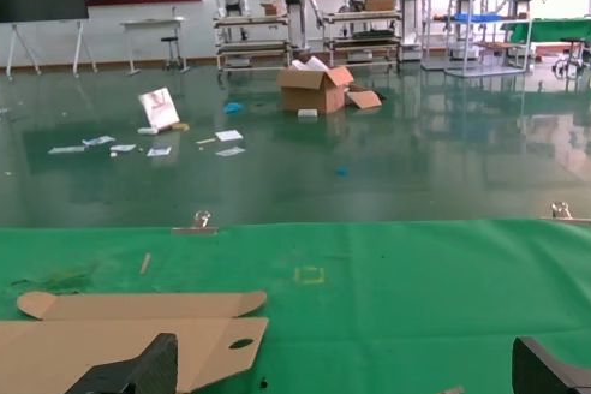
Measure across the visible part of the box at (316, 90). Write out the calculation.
Physical size ≈ 56.5 cm
Edge pixels: (283, 91), (344, 90)
Size in pixels = sqrt((344 - 283)^2 + (91 - 90)^2) = 61 px
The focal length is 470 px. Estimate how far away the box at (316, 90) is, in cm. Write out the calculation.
Depth = focal length * physical size / size in pixels = 470 * 56.5 / 61 = 435.3 cm
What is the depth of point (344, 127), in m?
4.17
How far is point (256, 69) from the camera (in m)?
6.11
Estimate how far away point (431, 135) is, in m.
3.96
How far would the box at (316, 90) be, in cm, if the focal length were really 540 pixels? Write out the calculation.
Depth = focal length * physical size / size in pixels = 540 * 56.5 / 61 = 500.2 cm
